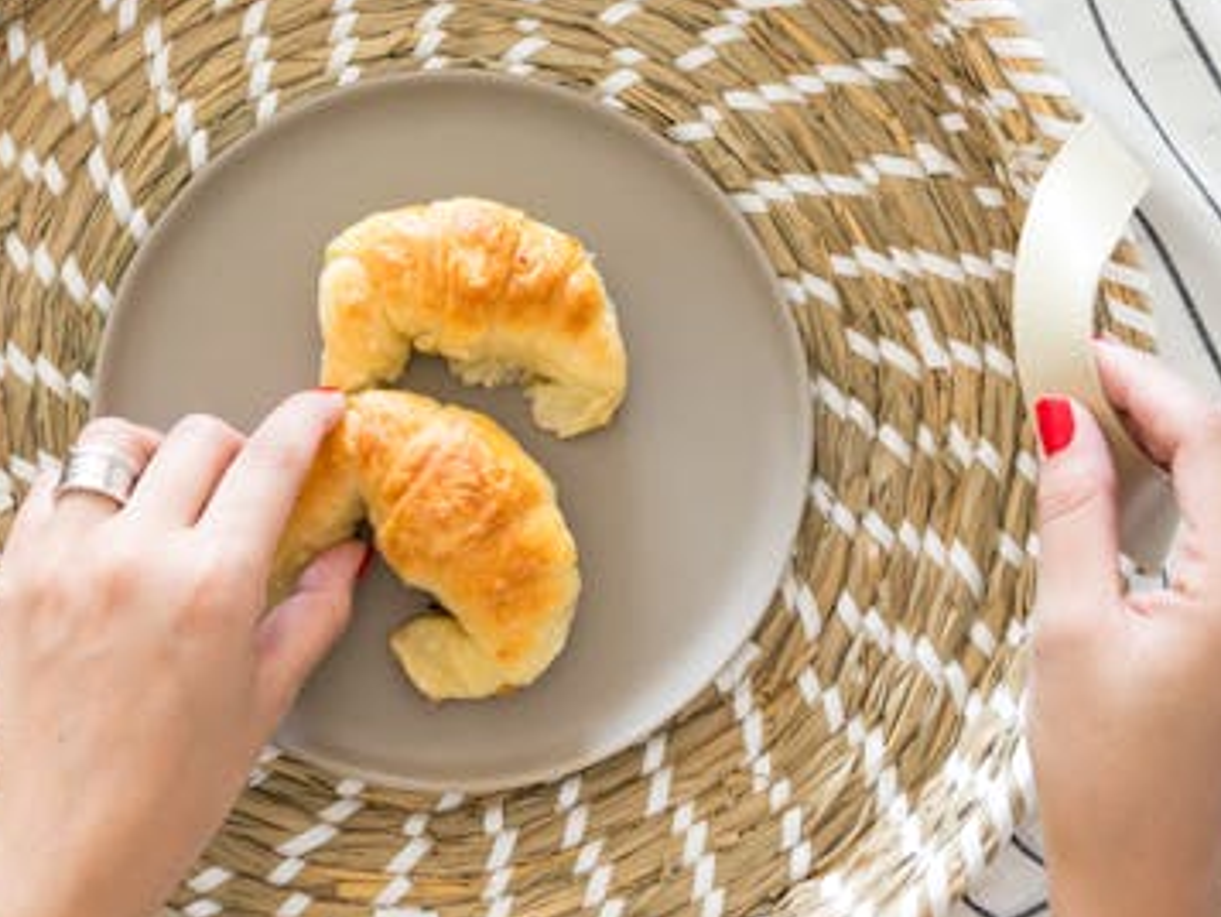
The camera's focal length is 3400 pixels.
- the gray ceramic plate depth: 102.7cm
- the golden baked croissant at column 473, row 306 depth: 98.6cm
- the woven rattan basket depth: 104.8cm
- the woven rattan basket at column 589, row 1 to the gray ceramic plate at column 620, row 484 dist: 14.9cm
